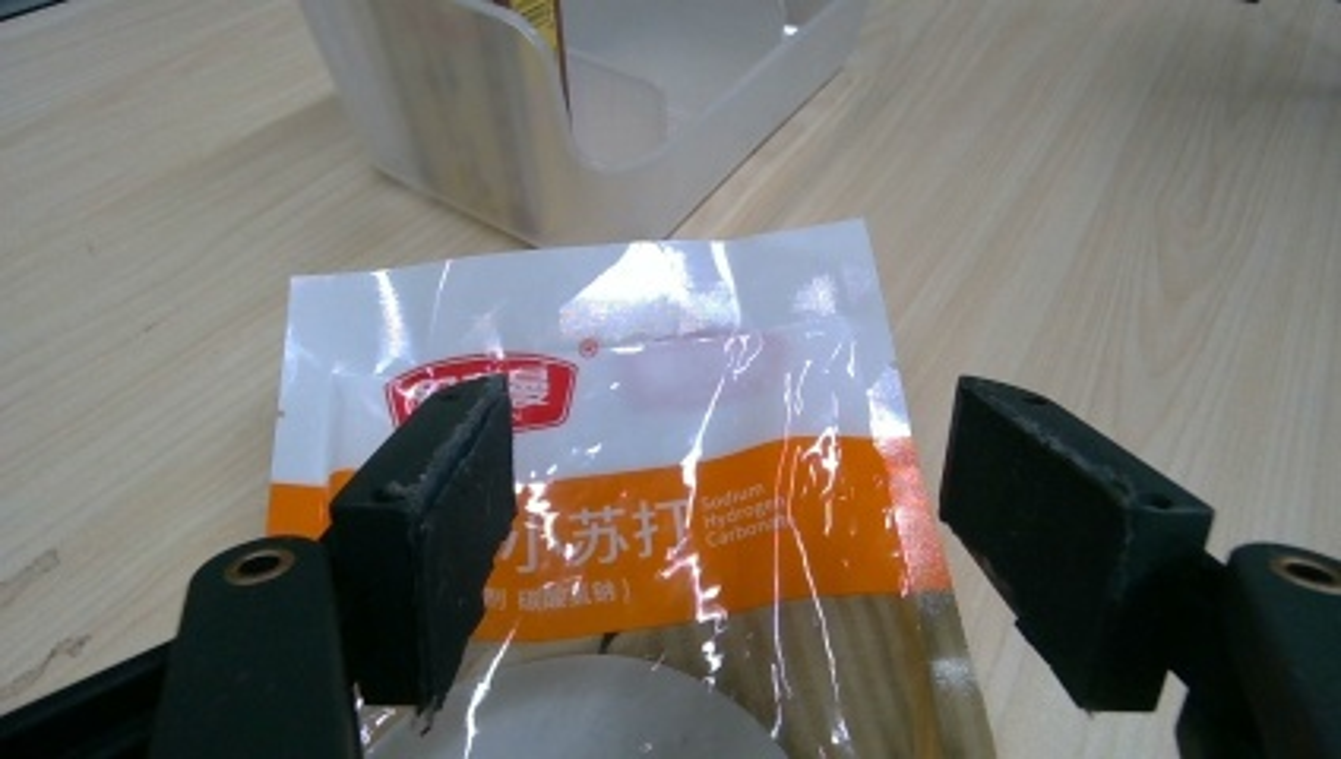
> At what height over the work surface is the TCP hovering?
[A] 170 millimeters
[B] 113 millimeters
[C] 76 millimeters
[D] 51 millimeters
C
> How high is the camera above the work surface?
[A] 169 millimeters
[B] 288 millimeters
A
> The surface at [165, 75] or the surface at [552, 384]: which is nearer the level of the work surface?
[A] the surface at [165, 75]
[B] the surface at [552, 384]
A
